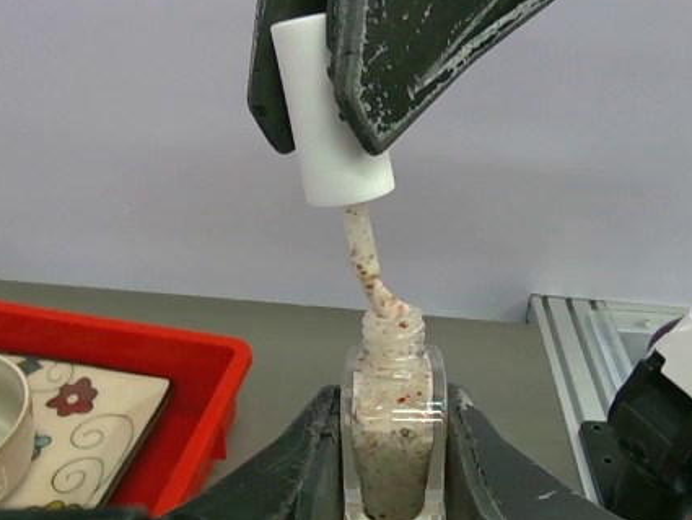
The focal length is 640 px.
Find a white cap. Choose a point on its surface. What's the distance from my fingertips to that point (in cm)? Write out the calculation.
Where the fingertips would meet: at (394, 402), depth: about 14.9 cm
White cap: at (341, 173), depth: about 10.4 cm
Ahead = object depth - fingertip depth = 10.4 - 14.9 = -4.5 cm
Right of the fingertips: about -0.9 cm
Down from the fingertips: about -4.3 cm
Straight-line distance = sqrt(ahead^2 + right^2 + down^2) = sqrt((-4.5)^2 + (-0.9)^2 + (-4.3)^2) = 6.3 cm
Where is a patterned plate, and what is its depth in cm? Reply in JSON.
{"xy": [95, 413], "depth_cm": 52.1}
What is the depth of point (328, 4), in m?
0.098
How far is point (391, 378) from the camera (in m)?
0.122
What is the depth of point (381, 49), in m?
0.098
